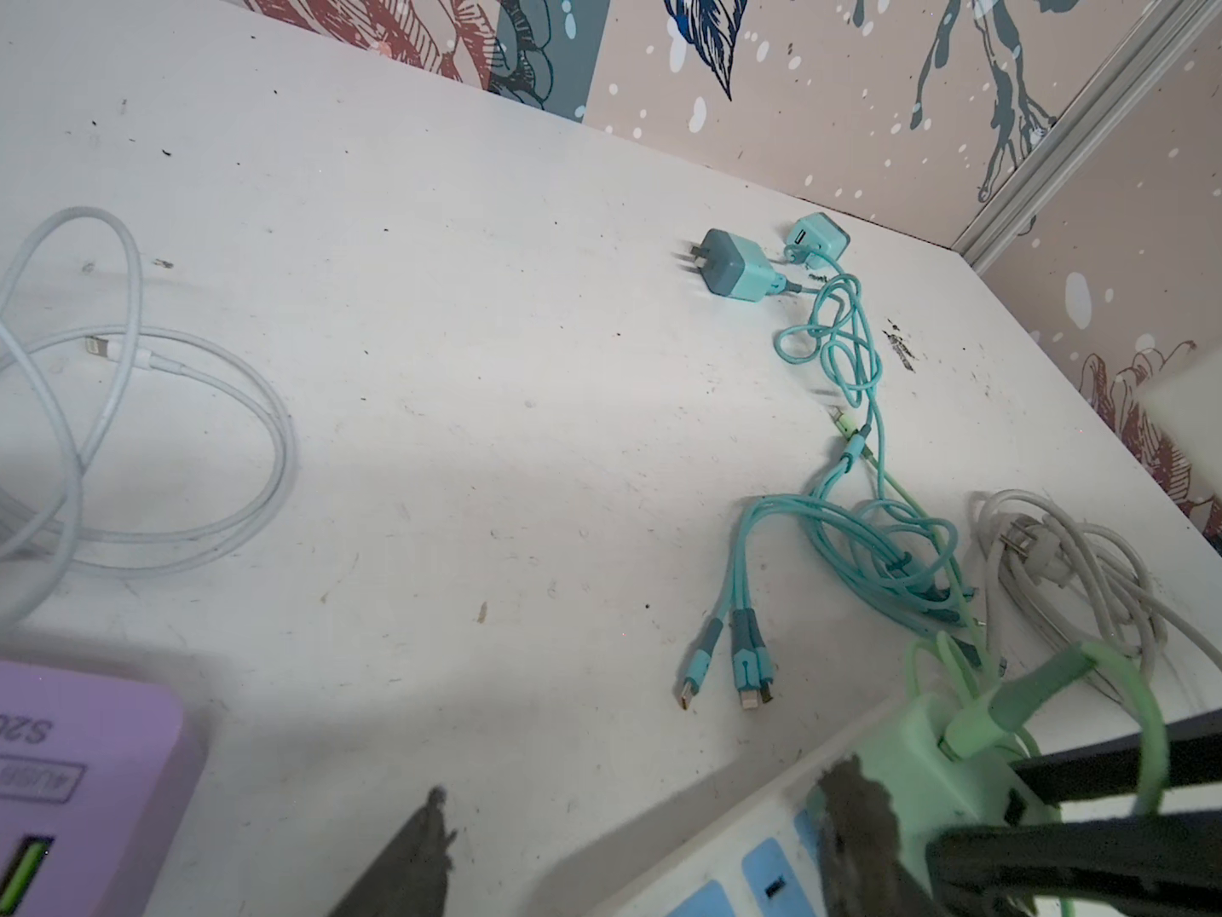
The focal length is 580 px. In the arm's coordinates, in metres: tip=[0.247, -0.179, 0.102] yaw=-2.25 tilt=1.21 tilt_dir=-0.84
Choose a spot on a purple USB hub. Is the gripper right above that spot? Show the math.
Purple USB hub: pixel (5, 782)
Where the gripper would land: (491, 913)
Gap right in the picture ≈ -0.107 m
Gap up in the picture ≈ 0.013 m
Picture right, in the arm's axes = (cos(yaw), sin(yaw)) = (cos(-2.25), sin(-2.25)) = (-0.628, -0.778)
Picture up, in the arm's axes = (-sin(yaw), cos(yaw)) = (0.778, -0.628)
Move = gap right × picture right + gap up × picture up = -0.107 × (-0.628, -0.778) + 0.013 × (0.778, -0.628) = (0.077, 0.075) m
Target = tip + move = (0.247, -0.179) + (0.077, 0.075) = (0.324, -0.104) m
Length of the move = √(0.077² + 0.075²) = 0.107 m
Lined up (within 0.02 m)? 0.107 ≥ 0.02, so no
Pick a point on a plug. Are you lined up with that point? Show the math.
Plug: pixel (732, 261)
Where the gripper would land: (491, 913)
Gap right in the picture ≈ 0.109 m
Gap up in the picture ≈ 0.355 m
Picture right, in the arm's axes = (cos(yaw), sin(yaw)) = (cos(-2.25), sin(-2.25)) = (-0.628, -0.778)
Picture up, in the arm's axes = (-sin(yaw), cos(yaw)) = (0.778, -0.628)
Move = gap right × picture right + gap up × picture up = 0.109 × (-0.628, -0.778) + 0.355 × (0.778, -0.628) = (0.208, -0.308) m
Target = tip + move = (0.247, -0.179) + (0.208, -0.308) = (0.455, -0.487) m
Length of the move = √(0.208² + (-0.308)²) = 0.372 m
Lined up (within 0.02 m)? 0.372 ≥ 0.02, so no
